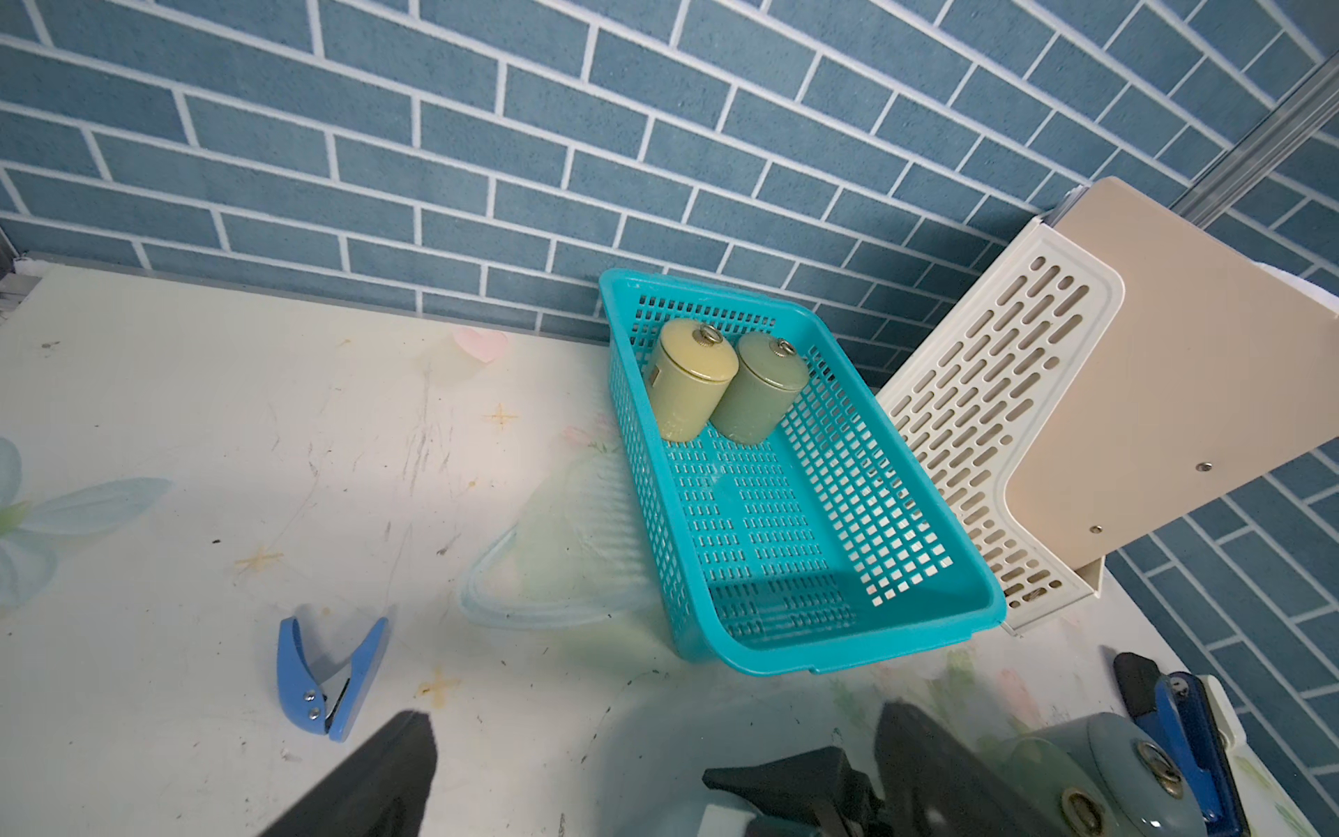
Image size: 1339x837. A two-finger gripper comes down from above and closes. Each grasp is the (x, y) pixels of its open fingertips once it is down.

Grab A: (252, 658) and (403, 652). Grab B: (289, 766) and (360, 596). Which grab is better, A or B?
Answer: A

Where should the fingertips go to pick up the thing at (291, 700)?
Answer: [[233, 680], [412, 665]]

